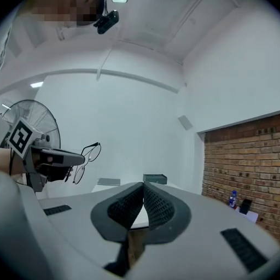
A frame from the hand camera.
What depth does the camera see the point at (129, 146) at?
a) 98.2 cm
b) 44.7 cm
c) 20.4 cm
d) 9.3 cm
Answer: a
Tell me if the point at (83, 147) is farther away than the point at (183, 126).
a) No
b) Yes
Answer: a
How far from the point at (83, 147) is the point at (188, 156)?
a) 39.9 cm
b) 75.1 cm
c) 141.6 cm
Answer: c
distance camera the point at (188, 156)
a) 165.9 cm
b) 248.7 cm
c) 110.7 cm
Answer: c
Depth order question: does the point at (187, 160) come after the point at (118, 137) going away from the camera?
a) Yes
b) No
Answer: a
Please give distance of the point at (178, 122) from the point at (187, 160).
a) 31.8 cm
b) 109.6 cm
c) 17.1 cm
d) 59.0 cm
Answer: d
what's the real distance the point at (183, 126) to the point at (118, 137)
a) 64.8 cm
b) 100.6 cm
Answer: b
